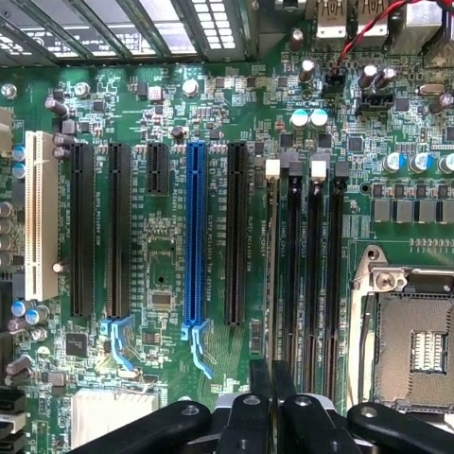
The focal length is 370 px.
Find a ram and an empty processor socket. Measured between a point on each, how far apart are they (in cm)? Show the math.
Ram: at (270, 274), depth ≈ 18.6 cm
Empty processor socket: at (429, 351), depth ≈ 18.2 cm
Difference in the image plane ≈ 8.7 cm
Depth difference = 18.6 − 18.2 = 0.4 cm
Total distance = √(difference in the image plane² + depth difference²) = √(8.7² + 0.4²) = 8.7 cm
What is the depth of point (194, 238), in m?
0.186
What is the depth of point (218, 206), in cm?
19.1
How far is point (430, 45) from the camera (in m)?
0.167
